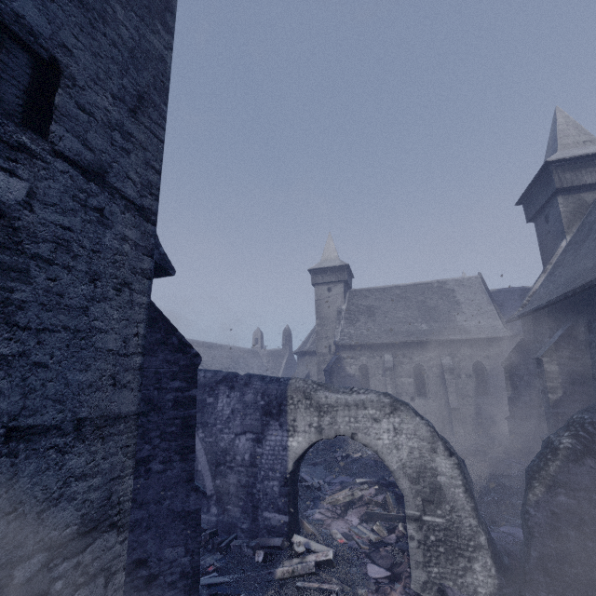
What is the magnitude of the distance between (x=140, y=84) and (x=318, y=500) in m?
12.4

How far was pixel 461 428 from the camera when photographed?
68.9 feet

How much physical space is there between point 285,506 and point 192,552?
2515 mm

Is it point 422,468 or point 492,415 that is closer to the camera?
point 422,468

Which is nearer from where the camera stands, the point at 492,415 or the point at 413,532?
the point at 413,532

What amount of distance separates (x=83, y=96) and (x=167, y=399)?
5.31m

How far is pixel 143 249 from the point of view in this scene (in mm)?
3611

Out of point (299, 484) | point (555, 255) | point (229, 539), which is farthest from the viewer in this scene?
point (555, 255)

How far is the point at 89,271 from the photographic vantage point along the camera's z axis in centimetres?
294

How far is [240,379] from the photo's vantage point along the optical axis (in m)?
9.08

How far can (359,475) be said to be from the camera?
13.1 meters

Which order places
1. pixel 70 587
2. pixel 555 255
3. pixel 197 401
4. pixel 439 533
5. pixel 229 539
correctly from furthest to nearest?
1. pixel 555 255
2. pixel 197 401
3. pixel 229 539
4. pixel 439 533
5. pixel 70 587

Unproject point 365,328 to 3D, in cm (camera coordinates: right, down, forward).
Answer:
(610, 273, 2692)

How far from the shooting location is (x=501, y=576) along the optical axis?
5746mm

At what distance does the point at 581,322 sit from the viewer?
10.6 meters

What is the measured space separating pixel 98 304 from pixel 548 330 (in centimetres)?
1639

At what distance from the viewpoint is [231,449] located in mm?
8602

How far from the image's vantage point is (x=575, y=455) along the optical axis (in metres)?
4.86

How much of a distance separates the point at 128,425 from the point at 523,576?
6.60m

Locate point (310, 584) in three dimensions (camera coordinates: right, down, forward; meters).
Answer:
(0.26, 5.83, 6.07)

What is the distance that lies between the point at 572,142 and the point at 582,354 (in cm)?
1360

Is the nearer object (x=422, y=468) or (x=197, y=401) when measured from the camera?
(x=422, y=468)

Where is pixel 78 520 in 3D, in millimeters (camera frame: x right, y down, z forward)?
(-1930, 1955, 2623)
